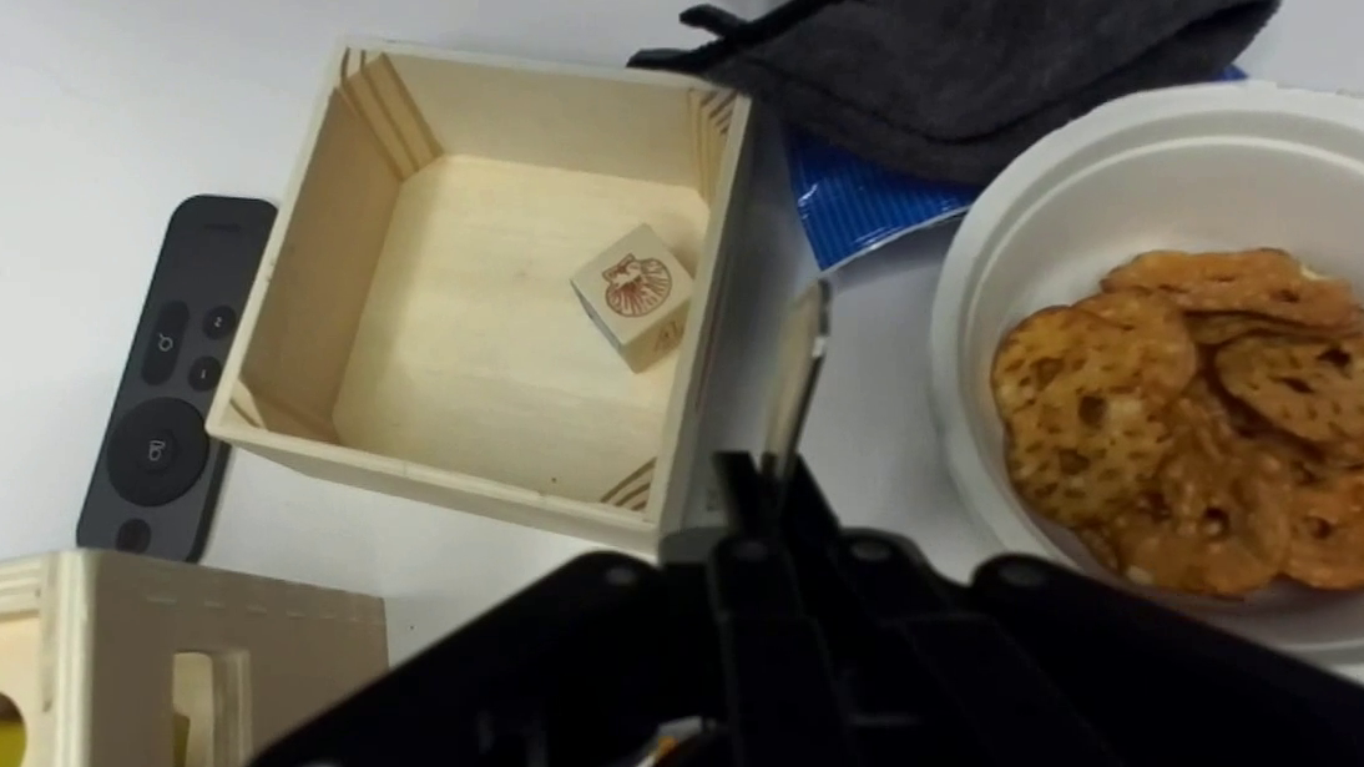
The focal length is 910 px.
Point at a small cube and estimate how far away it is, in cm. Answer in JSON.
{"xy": [631, 283], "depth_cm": 27.8}
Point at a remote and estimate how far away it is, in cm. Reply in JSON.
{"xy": [160, 460], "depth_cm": 31.7}
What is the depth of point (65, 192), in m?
0.36
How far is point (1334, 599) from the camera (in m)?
0.23
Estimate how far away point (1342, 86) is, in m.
0.29
